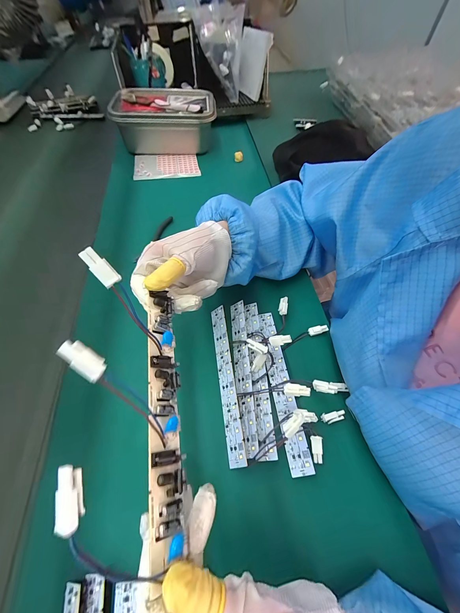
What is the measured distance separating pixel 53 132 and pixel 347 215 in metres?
0.83

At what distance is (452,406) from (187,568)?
0.594 feet

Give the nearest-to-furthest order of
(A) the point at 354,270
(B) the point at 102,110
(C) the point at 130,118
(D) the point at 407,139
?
(D) the point at 407,139
(A) the point at 354,270
(C) the point at 130,118
(B) the point at 102,110

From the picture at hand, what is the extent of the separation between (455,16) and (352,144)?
168.7 cm

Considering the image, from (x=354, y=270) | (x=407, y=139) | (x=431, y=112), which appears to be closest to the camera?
(x=407, y=139)

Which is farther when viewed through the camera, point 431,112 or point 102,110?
point 102,110

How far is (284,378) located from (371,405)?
0.10 meters

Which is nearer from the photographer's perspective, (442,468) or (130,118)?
(442,468)

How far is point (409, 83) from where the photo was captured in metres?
0.69

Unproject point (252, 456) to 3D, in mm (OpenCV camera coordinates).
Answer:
(23, 154, 245)

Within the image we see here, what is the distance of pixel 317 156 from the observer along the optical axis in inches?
19.83

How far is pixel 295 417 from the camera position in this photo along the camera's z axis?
0.22m

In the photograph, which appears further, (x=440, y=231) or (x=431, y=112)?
(x=431, y=112)

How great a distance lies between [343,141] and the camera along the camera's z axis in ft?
1.62

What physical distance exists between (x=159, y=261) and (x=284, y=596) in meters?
0.26

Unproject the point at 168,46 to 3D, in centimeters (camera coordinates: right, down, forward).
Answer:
(-17.6, -74.4, 68.2)

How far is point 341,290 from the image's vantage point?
34.7 centimetres

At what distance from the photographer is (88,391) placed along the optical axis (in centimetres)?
32.0

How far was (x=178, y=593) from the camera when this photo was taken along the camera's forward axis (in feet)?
0.39

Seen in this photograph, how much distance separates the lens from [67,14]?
118.4 cm

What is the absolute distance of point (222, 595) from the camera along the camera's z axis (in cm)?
12.7

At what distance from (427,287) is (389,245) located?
10.6cm

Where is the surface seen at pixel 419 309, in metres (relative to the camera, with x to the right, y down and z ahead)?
(0.155, 0.003, 0.195)
